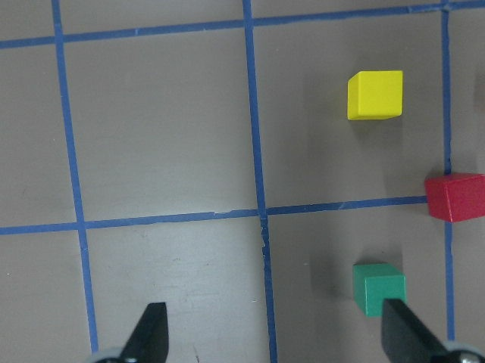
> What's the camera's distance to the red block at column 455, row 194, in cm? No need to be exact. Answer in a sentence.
In this image, the depth of the red block at column 455, row 194 is roughly 41 cm.
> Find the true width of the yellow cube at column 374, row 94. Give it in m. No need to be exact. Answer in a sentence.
From the image, the width of the yellow cube at column 374, row 94 is estimated at 0.06 m.
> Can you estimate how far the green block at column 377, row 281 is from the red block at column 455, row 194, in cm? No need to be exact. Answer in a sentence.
A string stretched from the red block at column 455, row 194 to the green block at column 377, row 281 would measure 14 cm.
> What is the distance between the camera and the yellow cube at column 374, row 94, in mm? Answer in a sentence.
The camera sees the yellow cube at column 374, row 94 at a depth of 398 mm.
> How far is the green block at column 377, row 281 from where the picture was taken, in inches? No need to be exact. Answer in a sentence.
The green block at column 377, row 281 sits 16 in from the camera.
